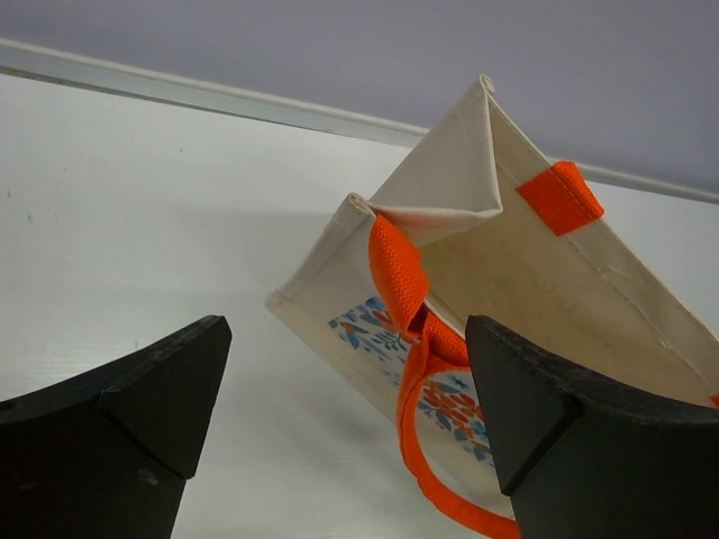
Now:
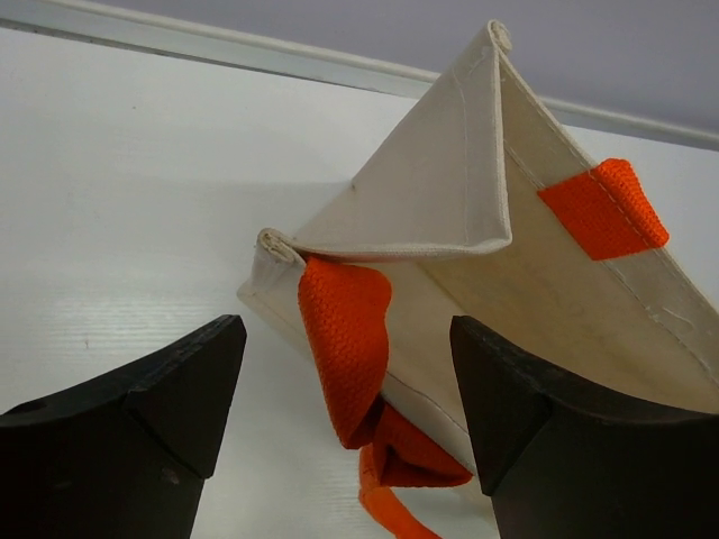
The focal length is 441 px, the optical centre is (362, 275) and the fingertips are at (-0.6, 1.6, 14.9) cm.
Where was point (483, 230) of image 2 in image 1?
[483, 205]
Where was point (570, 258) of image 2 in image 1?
[541, 239]
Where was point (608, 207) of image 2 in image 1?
[563, 193]
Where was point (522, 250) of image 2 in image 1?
[507, 241]
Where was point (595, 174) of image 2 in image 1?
[553, 170]
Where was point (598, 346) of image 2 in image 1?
[568, 319]
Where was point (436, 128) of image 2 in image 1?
[442, 150]
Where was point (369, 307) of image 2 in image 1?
[414, 257]
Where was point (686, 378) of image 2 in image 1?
[632, 331]
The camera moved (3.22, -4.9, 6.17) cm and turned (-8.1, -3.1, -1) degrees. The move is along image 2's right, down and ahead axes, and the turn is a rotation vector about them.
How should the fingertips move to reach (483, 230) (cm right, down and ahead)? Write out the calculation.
Same point in image 1: (483, 205)
Lens distortion: small
With the camera's turn undone = (483, 205) rotated by (8.1, 3.1, 1) degrees = (515, 140)
Parallax in y = 140 − 230 = -90 px
Pixels from centre = 140 − 275 = -135 px
Depth = (focal length × move down − pixels from centre × move ahead) / parallax = (441 × (-4.9) − (-135) × 6.17) / (-90) = (-2160.9 − (-832.95)) / (-90) = -1327.95 / (-90) = 14.8 cm
Right of the camera = (x − centre x) × depth / focal length = (483 − 362) × 14.8 / 441 = 4.1 cm
Down from the camera = (y − centre y) × depth / focal length = (230 − 275) × 14.8 / 441 = -1.5 cm
Offset = (right, down, depth) − fingertips = (4.1, -1.5, 14.8) − (-0.6, 1.6, 14.9) = (4.7, -3.1, -0.1) cm
If I closed now, would that point be between the fingertips? no
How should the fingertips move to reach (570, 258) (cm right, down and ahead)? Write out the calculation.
Same point in image 1: (541, 239)
Lens distortion: small
With the camera's turn undone = (541, 239) rotated by (8.1, 3.1, 1) degrees = (575, 177)
Parallax in y = 177 − 258 = -81 px
Pixels from centre = 177 − 275 = -98 px
Depth = (focal length × move down − pixels from centre × move ahead) / parallax = (441 × (-4.9) − (-98) × 6.17) / (-81) = (-2160.9 − (-604.66)) / (-81) = -1556.24 / (-81) = 19.2 cm
Right of the camera = (x − centre x) × depth / focal length = (570 − 362) × 19.2 / 441 = 9.1 cm
Down from the camera = (y − centre y) × depth / focal length = (258 − 275) × 19.2 / 441 = -0.7 cm
Offset = (right, down, depth) − fingertips = (9.1, -0.7, 19.2) − (-0.6, 1.6, 14.9) = (9.7, -2.3, 4.3) cm
If I closed now, would that point be between the fingertips? no
